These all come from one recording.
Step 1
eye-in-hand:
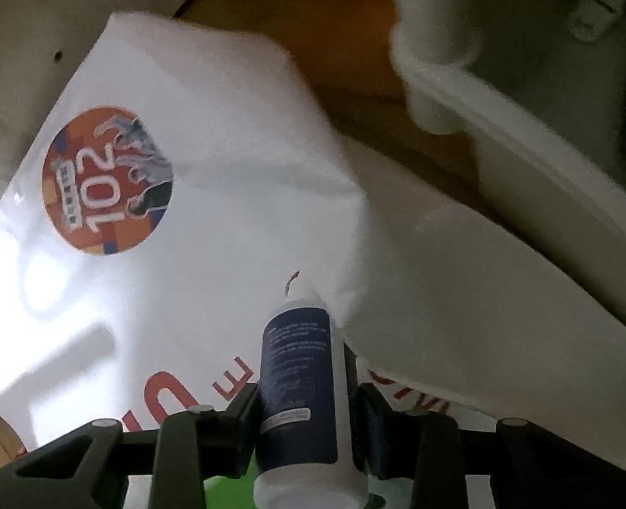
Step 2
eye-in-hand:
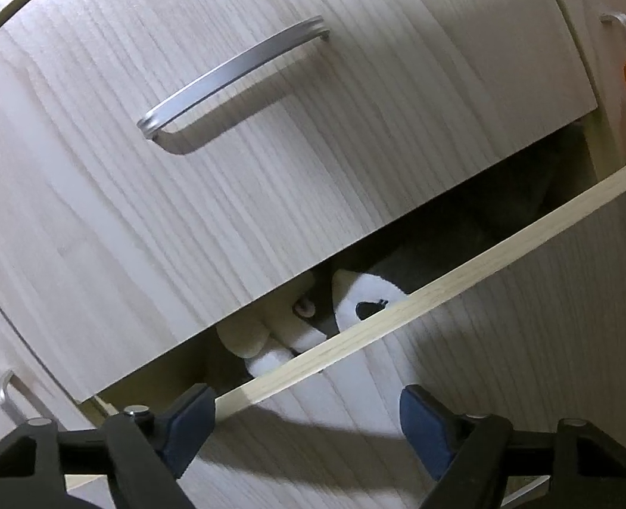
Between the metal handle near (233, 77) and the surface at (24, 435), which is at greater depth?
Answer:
the metal handle near (233, 77)
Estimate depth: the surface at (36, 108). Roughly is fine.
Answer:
19 cm
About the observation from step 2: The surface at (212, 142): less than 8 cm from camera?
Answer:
no
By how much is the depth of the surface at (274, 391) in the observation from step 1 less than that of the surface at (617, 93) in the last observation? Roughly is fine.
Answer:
11 cm
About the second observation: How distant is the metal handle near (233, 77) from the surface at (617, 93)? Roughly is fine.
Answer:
24 cm
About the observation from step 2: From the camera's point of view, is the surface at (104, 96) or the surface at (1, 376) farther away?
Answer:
the surface at (1, 376)
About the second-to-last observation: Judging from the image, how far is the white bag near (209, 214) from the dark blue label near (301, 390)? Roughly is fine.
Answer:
13 cm
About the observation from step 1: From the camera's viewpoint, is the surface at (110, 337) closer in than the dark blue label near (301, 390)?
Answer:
no
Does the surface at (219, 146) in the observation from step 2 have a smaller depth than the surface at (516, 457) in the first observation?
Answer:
no
